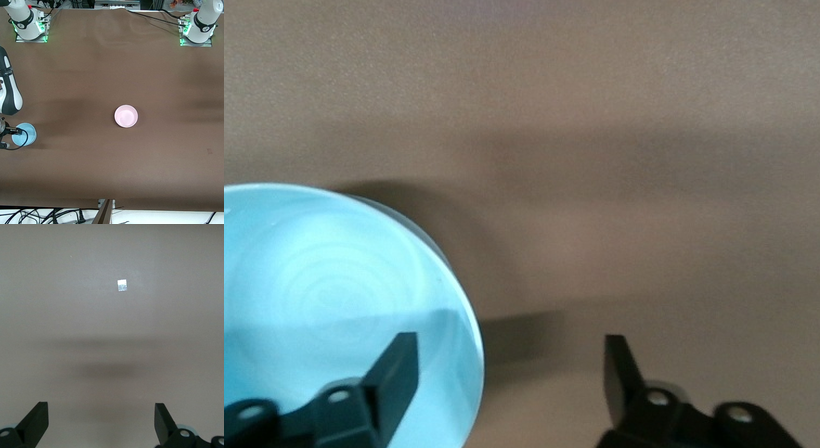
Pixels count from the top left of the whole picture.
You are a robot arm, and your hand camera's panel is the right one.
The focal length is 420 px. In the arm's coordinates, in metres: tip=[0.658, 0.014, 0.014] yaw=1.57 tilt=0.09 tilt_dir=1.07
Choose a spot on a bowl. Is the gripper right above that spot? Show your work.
Bowl: at (312, 307)
Where the gripper would land: (513, 332)
Gap right in the image ~ -0.080 m
Gap up in the image ~ 0.017 m
Image right, in the arm's axes = (cos(yaw), sin(yaw)) = (cos(1.57), sin(1.57)) = (0.001, 1.000)
Image up, in the arm's axes = (-sin(yaw), cos(yaw)) = (-1.000, 0.001)
Move = gap right * image right + gap up * image up = -0.080 * (0.001, 1.000) + 0.017 * (-1.000, 0.001) = (-0.017, -0.080) m
Target = tip + move = (0.658, 0.014) + (-0.017, -0.080) = (0.641, -0.066) m
Length of the move = sqrt((-0.017)**2 + (-0.080)**2) = 0.082 m
Lined up (within 0.02 m)? 0.082 >= 0.02, so no
